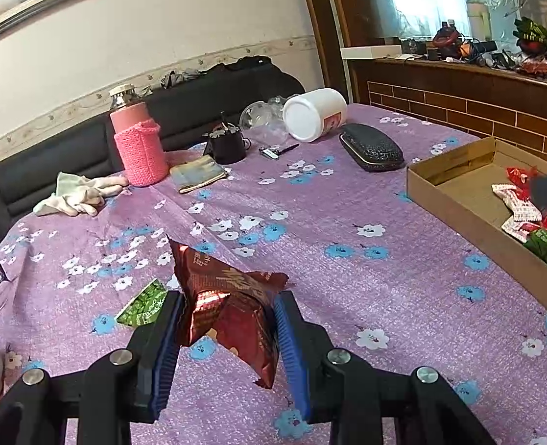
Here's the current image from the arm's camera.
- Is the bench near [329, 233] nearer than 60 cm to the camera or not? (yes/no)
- Yes
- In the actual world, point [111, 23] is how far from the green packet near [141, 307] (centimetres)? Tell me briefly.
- The distance from point [111, 23] to the green packet near [141, 307] is 164.7 cm.
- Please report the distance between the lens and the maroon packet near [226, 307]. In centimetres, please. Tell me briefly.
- The camera is separated from the maroon packet near [226, 307] by 10.4 cm.
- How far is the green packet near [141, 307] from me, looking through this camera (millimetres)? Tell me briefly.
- From the lens, the green packet near [141, 307] is about 219 mm away.
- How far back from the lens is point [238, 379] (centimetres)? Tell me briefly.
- Point [238, 379] is at a depth of 18.0 cm.
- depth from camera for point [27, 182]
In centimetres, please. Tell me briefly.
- In this image, the depth of point [27, 182] is roughly 110.7 cm.
